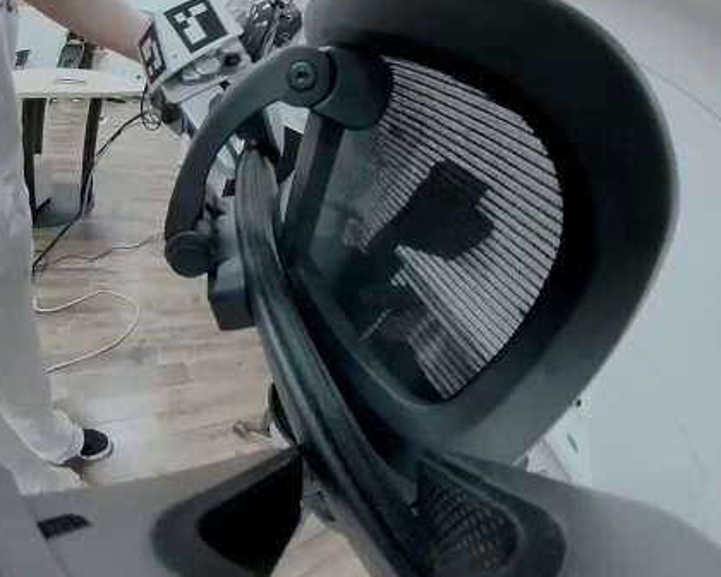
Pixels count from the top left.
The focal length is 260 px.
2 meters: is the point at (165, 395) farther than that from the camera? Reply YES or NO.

NO

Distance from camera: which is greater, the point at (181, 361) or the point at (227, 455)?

point at (181, 361)

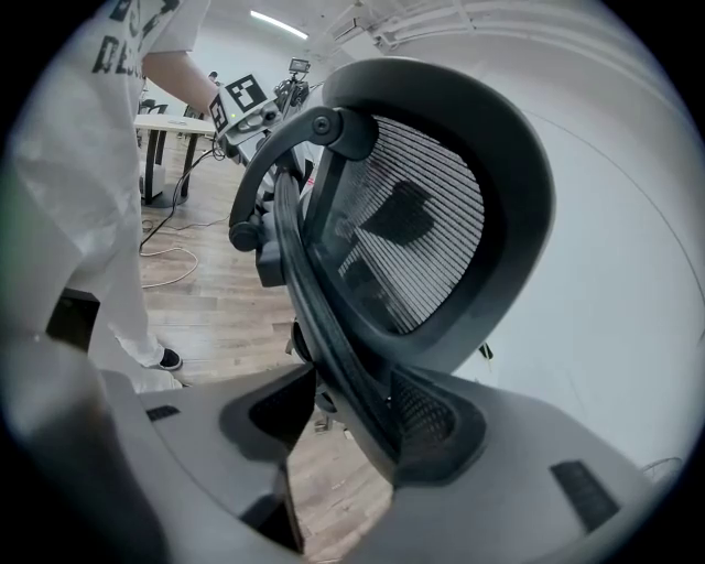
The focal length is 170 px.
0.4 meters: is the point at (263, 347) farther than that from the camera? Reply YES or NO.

YES

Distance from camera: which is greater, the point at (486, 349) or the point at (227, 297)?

point at (227, 297)

